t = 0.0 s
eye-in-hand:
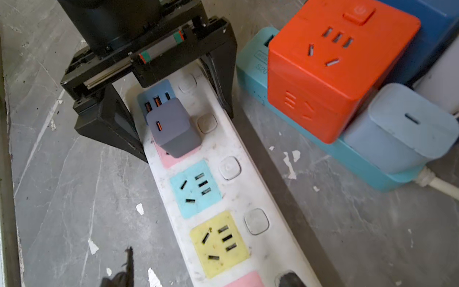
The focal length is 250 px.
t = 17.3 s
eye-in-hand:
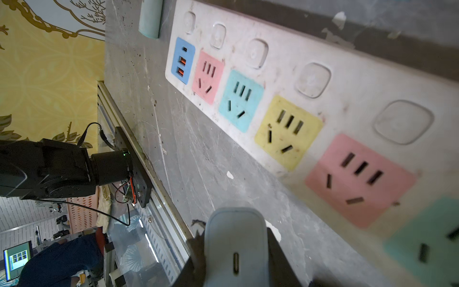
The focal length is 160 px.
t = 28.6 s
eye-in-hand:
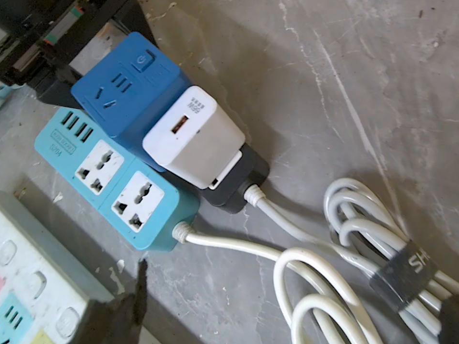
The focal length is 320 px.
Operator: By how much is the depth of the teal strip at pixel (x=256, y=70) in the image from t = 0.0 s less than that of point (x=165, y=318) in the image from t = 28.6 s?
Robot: 54 millimetres.
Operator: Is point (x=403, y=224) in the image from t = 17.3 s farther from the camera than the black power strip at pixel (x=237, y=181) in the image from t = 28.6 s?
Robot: No.
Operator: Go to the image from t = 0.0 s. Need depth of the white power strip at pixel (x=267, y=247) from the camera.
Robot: 173 millimetres.
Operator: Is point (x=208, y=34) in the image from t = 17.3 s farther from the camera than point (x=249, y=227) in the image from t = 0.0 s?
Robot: No.
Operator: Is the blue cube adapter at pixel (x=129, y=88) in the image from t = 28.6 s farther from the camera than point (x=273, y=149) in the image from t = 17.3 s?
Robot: Yes.
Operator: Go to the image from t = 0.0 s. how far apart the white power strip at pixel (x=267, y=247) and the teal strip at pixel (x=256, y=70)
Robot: 133 millimetres.
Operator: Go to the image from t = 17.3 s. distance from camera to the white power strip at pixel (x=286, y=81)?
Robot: 96 millimetres.
